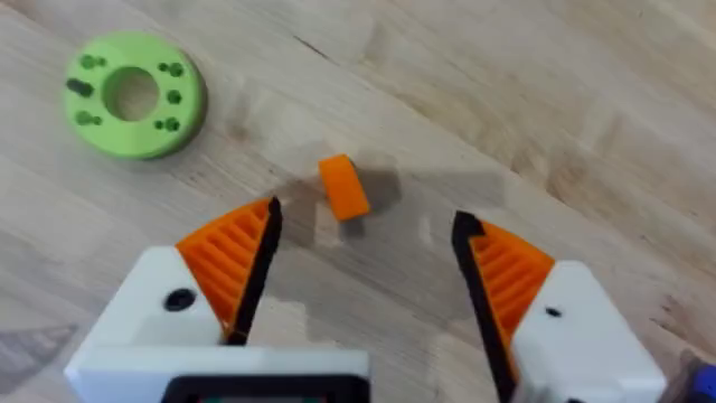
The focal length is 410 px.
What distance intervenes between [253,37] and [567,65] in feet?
0.825

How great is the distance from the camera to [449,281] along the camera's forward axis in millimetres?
323

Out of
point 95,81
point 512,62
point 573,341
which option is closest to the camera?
point 573,341

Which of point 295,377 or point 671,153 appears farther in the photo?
point 671,153

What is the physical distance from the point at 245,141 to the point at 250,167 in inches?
0.77

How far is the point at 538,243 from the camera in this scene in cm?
33.1

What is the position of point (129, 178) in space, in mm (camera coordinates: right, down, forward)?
(-169, -12, 296)

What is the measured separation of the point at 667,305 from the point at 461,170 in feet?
0.695

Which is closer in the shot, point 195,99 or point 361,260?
point 195,99

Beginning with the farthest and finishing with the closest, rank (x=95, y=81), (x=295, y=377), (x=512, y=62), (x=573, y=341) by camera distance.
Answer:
(x=512, y=62), (x=95, y=81), (x=573, y=341), (x=295, y=377)

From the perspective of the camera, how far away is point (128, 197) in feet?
0.970

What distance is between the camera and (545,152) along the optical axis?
1.087ft

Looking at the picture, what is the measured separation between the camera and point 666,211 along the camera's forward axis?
34.3cm

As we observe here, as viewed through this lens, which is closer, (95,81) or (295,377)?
(295,377)

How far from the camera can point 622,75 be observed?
339 millimetres

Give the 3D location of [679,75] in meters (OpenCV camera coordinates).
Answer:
(0.268, -0.101, 0.345)

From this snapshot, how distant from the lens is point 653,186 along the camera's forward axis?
1.122 feet

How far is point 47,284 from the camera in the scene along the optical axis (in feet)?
0.950

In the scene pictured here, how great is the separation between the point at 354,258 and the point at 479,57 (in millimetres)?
187

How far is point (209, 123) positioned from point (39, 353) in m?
0.202

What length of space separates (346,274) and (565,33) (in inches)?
10.40

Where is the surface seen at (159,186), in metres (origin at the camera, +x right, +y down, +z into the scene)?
(-0.148, -0.006, 0.298)

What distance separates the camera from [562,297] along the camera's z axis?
0.528ft
